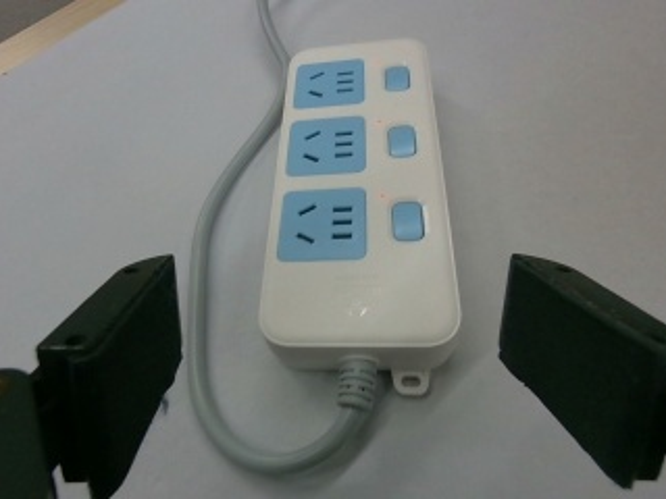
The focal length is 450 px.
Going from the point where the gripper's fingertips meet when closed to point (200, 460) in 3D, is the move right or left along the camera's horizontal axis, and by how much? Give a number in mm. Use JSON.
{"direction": "left", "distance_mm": 52}

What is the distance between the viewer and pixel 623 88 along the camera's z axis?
0.24 m

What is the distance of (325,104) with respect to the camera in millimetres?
217

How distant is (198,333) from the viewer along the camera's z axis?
19.1 cm

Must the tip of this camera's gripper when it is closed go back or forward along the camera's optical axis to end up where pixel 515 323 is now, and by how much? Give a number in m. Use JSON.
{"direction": "back", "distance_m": 0.019}

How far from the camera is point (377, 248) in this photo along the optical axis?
0.568 feet

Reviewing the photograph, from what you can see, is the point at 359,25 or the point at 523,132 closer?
the point at 523,132

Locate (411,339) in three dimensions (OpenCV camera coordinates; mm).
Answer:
(26, 31, 156)

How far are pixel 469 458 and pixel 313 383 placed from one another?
61mm

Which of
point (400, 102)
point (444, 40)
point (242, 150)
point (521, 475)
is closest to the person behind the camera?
point (521, 475)

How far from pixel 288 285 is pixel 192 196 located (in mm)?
98

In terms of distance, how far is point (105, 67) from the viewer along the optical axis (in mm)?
310

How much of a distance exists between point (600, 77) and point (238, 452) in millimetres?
256

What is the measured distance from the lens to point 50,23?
39.1cm

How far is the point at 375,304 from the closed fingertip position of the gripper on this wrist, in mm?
51

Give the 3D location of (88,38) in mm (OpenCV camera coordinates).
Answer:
(-188, -162, 334)

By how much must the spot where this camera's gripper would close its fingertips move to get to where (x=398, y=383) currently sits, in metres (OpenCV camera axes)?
(0.021, 0.042, 0.054)

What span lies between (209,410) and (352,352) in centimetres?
6.3

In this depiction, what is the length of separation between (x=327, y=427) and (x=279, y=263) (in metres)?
0.06

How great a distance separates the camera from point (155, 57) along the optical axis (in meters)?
0.31

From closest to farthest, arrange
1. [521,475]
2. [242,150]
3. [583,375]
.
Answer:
[583,375], [521,475], [242,150]

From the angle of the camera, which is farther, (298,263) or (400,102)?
(400,102)

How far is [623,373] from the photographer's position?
71 millimetres

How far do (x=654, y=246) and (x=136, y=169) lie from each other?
25.5 centimetres

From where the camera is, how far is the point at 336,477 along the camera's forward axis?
0.16 metres

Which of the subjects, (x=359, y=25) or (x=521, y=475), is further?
(x=359, y=25)

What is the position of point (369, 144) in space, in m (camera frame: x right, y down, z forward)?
(0.016, -0.046, 0.201)
